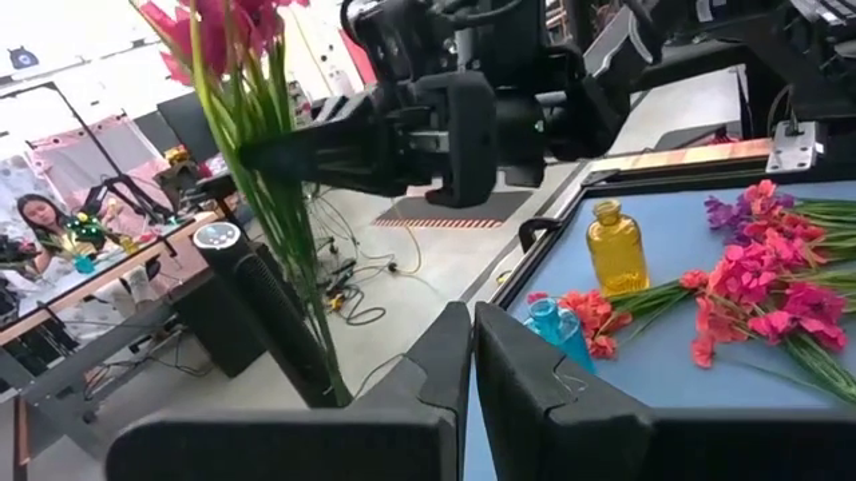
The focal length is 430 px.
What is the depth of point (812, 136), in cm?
63.0
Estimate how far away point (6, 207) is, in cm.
264.3
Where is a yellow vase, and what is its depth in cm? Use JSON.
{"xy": [613, 235], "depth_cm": 52.2}
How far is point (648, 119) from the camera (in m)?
3.220
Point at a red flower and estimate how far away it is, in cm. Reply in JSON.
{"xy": [702, 345], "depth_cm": 43.9}
